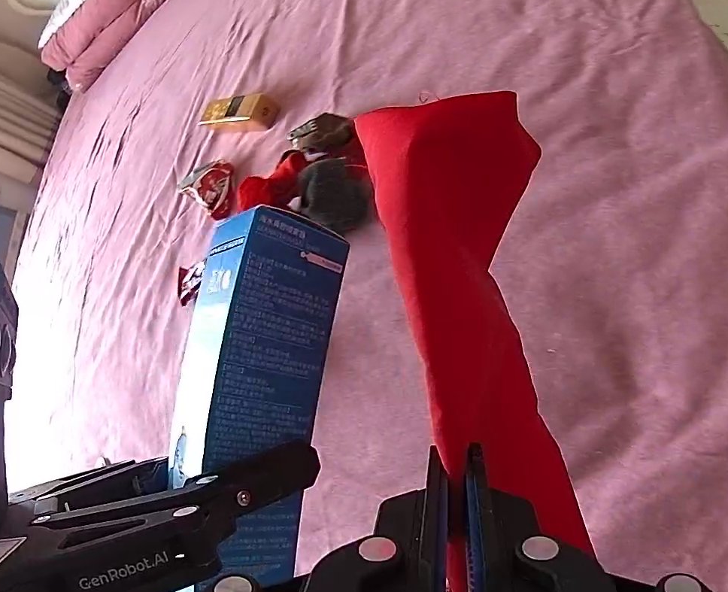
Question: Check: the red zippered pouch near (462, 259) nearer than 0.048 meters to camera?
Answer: no

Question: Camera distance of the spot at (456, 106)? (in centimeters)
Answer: Maybe 12.2 centimeters.

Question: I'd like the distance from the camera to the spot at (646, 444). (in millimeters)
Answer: About 224 millimeters from the camera.

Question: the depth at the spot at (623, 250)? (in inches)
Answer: That's 10.5 inches.

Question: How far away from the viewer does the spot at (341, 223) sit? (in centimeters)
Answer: 38.3 centimeters.

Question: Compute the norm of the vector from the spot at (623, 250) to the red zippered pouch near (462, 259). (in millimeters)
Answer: roughly 211 millimeters

